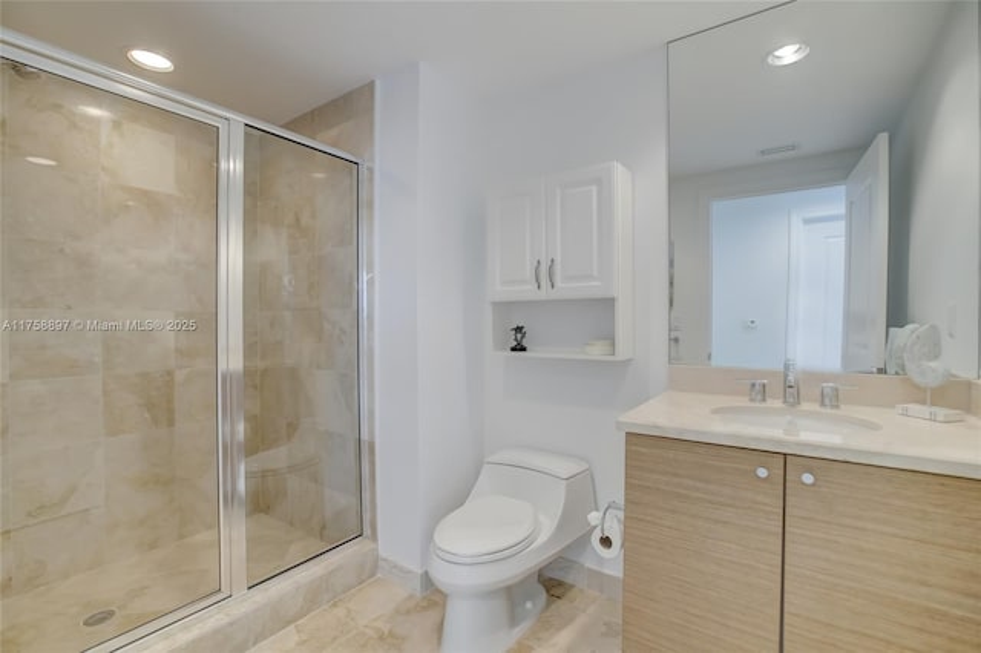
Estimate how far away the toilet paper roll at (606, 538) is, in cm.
175.3
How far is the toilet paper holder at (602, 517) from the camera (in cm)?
176.5
